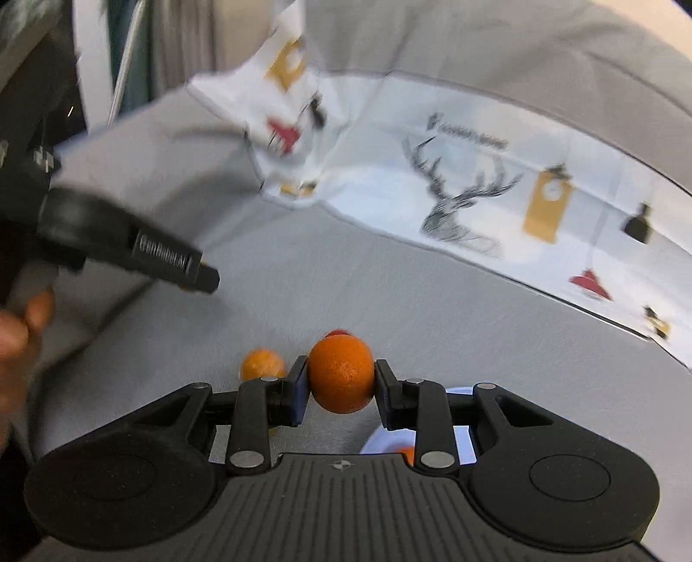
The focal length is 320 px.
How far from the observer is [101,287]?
0.270m

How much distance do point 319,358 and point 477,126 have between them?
0.462 m

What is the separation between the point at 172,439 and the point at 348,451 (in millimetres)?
207

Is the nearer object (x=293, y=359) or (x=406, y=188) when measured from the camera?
(x=293, y=359)

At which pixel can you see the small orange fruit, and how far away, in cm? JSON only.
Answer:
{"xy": [262, 364], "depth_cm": 25.2}

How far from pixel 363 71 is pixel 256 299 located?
1.333 ft

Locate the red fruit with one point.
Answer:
[337, 333]

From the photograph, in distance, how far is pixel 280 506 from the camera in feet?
0.148

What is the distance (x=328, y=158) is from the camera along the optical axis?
0.553 meters

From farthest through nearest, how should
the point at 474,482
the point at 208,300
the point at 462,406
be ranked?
the point at 208,300 → the point at 462,406 → the point at 474,482

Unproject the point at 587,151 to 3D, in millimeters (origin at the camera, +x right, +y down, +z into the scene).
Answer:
(375, -209, 358)

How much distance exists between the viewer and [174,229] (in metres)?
0.349

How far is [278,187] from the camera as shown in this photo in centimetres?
50.2

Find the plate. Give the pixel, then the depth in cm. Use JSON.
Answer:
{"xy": [381, 440], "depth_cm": 23.1}

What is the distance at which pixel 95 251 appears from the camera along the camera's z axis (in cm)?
8.2

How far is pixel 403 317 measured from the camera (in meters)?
0.340

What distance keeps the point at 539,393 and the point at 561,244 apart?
0.283m

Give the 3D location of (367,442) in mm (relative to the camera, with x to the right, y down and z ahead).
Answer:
(19, 114, 221)

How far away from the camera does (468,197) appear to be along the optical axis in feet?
1.595

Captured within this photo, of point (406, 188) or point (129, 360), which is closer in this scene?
point (129, 360)
